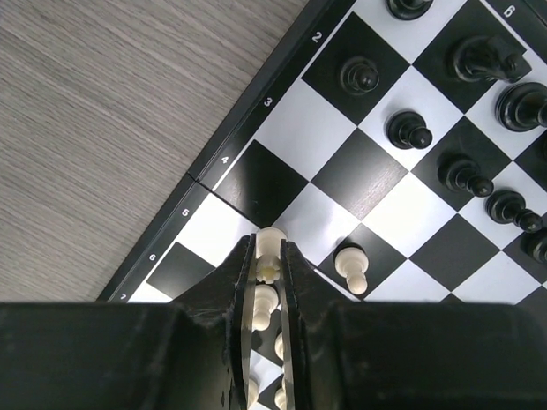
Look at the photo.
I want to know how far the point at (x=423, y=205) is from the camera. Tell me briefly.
Estimated at 15.8 centimetres.
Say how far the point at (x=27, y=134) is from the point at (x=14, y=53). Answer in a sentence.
My estimate is 3.7 centimetres.
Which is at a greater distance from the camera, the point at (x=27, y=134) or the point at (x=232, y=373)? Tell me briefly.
The point at (x=27, y=134), I'd say.
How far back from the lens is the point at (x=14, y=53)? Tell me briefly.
15.6 centimetres.
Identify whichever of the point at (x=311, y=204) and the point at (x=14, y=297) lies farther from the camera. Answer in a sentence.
The point at (x=14, y=297) is the more distant one.
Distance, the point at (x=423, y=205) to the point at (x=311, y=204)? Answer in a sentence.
It comes to 5.1 centimetres.
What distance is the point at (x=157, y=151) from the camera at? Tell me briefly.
Roughly 17.0 centimetres from the viewpoint.
